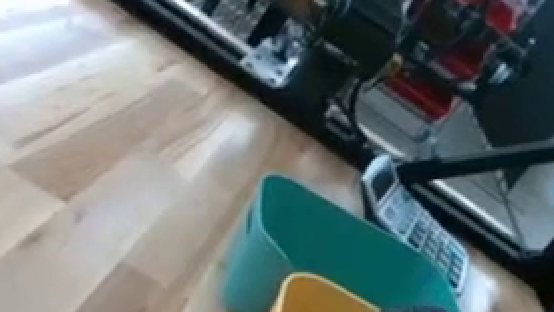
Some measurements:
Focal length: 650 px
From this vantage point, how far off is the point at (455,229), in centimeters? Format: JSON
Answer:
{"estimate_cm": 75.1}
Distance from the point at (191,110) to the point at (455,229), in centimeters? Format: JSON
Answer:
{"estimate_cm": 34.8}
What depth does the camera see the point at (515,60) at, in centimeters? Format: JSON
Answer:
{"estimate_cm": 171.3}
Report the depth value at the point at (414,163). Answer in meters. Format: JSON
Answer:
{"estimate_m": 0.734}
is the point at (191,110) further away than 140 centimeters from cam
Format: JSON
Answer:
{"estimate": false}
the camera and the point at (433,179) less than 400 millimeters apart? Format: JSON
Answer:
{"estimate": false}
